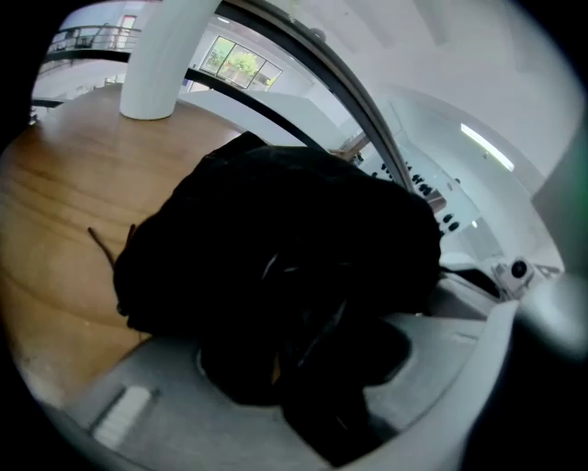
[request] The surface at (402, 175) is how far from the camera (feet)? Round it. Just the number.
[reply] 2
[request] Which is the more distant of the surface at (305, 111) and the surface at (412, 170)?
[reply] surface at (412, 170)
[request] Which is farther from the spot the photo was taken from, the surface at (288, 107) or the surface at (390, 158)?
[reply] surface at (288, 107)
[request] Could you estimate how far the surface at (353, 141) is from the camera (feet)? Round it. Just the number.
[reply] 6
